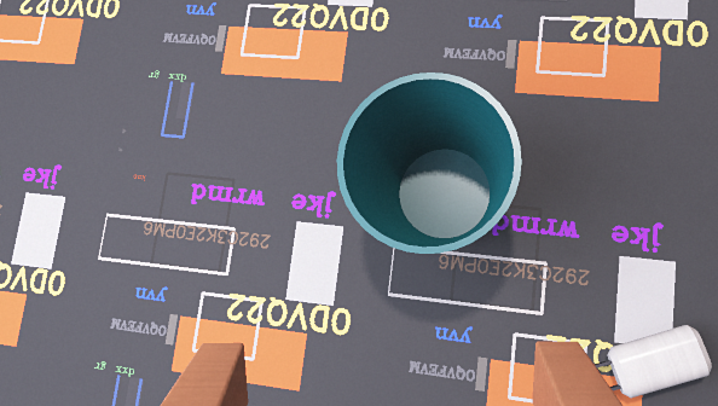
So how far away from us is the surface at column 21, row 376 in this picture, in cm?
43.2 cm
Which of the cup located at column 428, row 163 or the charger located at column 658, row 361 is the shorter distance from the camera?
the charger
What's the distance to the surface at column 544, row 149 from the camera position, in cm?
38.7 cm
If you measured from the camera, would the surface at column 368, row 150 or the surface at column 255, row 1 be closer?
the surface at column 368, row 150
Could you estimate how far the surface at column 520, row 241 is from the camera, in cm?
38.3 cm
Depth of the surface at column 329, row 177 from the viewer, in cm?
41.1 cm
